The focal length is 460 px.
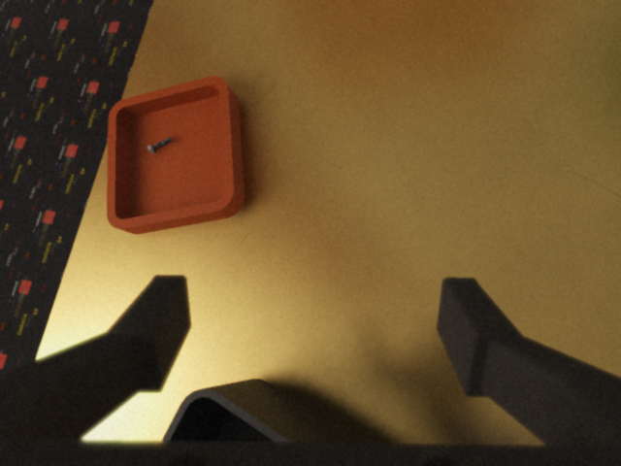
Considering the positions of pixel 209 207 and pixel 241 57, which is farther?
pixel 241 57

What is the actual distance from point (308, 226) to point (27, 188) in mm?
1656

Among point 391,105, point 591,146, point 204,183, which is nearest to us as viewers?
point 591,146

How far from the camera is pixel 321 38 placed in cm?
33.0

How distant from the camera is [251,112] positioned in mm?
332

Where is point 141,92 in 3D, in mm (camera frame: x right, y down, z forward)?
(-134, -111, 364)

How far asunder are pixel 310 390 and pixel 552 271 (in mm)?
155

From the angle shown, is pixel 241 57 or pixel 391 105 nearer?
pixel 391 105

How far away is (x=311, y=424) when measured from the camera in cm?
24.7

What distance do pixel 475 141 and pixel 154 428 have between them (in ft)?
0.899

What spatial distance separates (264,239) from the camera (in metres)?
0.307

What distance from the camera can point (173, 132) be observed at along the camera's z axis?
1.125 feet

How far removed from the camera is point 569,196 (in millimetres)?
262

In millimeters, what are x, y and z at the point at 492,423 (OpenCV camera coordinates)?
(98, 102, 247)

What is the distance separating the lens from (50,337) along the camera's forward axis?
1.101ft

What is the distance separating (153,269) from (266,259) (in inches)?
3.34

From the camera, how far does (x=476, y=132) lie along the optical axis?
0.284 metres

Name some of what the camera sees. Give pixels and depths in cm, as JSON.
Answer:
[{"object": "tray", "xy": [177, 161], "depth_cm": 33.6}, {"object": "bolt", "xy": [159, 145], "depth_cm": 33.8}]
